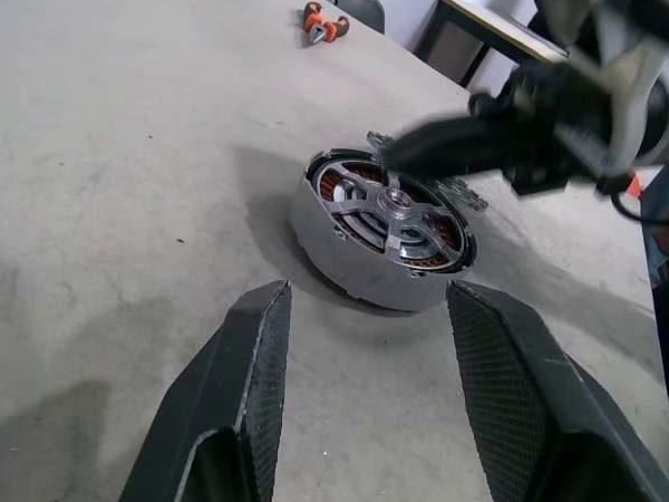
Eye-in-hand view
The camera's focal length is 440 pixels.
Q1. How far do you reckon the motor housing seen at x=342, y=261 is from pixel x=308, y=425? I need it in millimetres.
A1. 68 mm

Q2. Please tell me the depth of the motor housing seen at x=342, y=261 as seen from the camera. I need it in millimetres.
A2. 182 mm

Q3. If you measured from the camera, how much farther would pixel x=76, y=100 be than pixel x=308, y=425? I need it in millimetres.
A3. 74 mm

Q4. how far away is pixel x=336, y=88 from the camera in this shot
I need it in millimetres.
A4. 387 mm

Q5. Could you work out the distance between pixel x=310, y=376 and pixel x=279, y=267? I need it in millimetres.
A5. 54 mm

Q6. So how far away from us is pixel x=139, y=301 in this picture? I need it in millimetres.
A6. 147 mm

